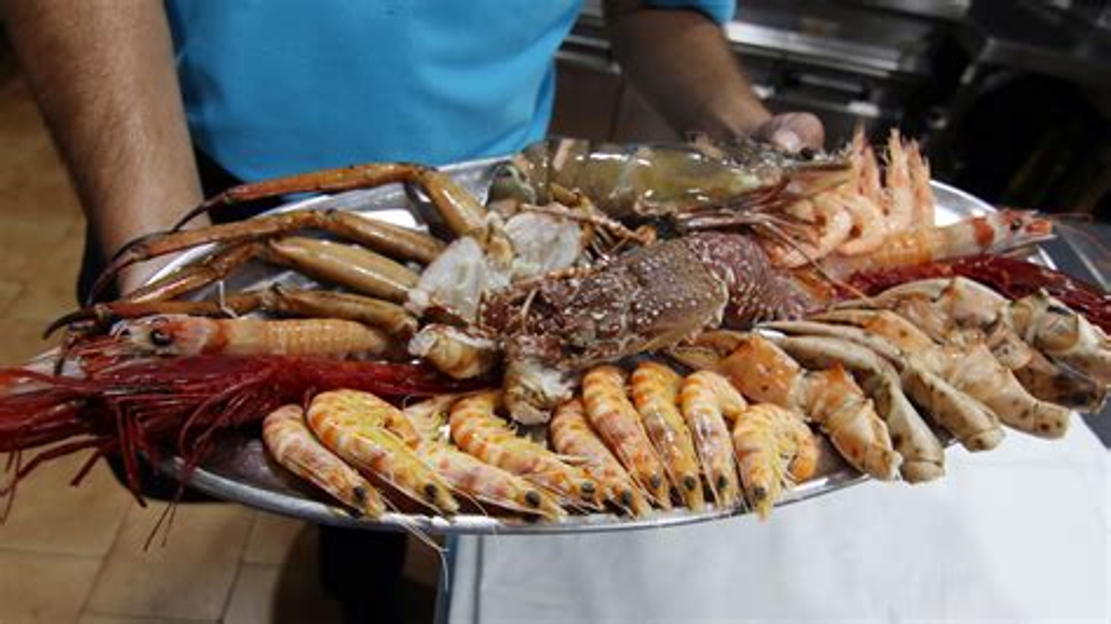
1. What is the true length of the prawn seen at (247,336), not its size in pixels? Tell me briefly.
Tip to tip, the prawn seen at (247,336) measures about 0.200 m.
2. Range to the stainless steel tray seen at (308,505)? Tell me briefly.
The camera sees the stainless steel tray seen at (308,505) at a depth of 0.548 m.
3. Give me the depth of the prawn seen at (247,336). Tell me briefly.
Seen from the camera, the prawn seen at (247,336) lies at a depth of 0.619 m.
4. distance camera the crab leg seen at (329,221)
Tell me briefly.
The crab leg seen at (329,221) has a depth from the camera of 0.707 m.
